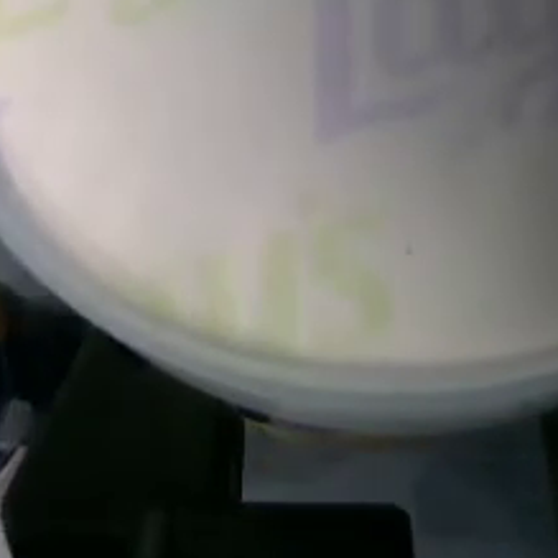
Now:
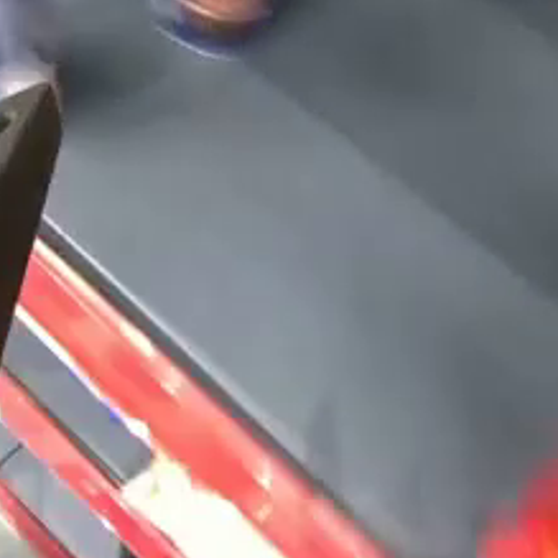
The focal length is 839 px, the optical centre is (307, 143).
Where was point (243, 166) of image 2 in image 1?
out of view
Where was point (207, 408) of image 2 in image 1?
out of view
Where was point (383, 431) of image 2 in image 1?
out of view
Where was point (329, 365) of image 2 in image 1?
out of view
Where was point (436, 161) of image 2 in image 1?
out of view
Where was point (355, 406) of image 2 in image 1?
out of view
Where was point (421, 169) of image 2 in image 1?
out of view
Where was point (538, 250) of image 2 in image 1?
out of view
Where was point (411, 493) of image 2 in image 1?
out of view
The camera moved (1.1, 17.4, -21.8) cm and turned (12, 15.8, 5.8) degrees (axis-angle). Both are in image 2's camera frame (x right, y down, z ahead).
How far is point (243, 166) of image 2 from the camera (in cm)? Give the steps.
Match in image 1: out of view, so can't triangulate
Estimated depth: about 41.8 cm
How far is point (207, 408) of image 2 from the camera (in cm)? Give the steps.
Match in image 1: out of view, so can't triangulate
Estimated depth: about 34.2 cm
